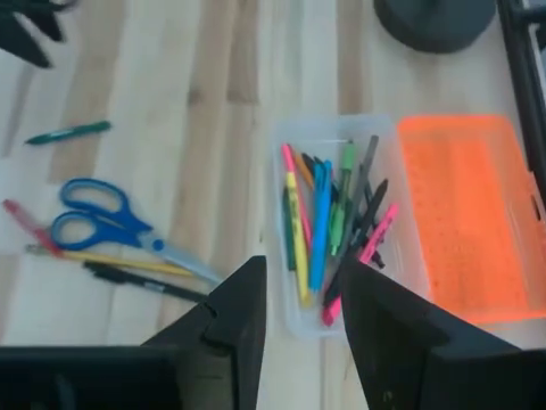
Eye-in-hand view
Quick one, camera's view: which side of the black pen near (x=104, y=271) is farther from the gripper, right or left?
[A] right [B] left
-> [B] left
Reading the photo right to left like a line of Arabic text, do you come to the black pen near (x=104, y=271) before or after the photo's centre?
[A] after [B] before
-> [A] after
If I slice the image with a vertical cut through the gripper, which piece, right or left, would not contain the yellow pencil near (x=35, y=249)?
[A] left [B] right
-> [B] right
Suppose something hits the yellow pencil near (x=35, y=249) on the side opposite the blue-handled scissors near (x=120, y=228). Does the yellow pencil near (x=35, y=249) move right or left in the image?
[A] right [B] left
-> [A] right
